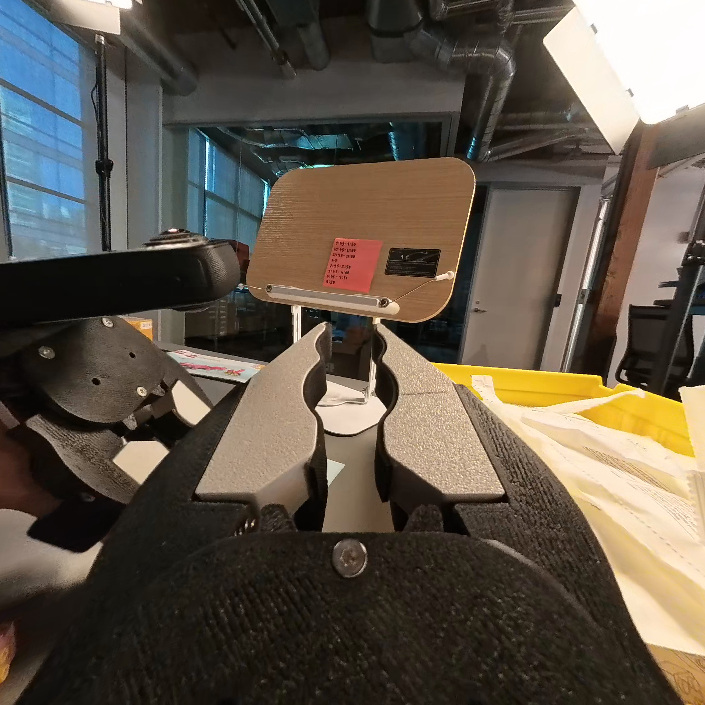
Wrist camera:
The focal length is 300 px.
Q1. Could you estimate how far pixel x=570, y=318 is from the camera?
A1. About 11.7 ft.

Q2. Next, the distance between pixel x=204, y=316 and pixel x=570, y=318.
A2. About 14.8 ft.

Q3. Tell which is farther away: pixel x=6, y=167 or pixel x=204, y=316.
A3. Pixel x=204, y=316.

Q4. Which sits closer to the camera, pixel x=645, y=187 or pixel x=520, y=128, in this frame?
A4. Pixel x=645, y=187.

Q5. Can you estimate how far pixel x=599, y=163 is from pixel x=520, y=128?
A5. About 3.9 ft.

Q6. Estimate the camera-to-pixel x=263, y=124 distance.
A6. About 9.5 ft.

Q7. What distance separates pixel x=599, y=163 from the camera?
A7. About 10.6 ft.

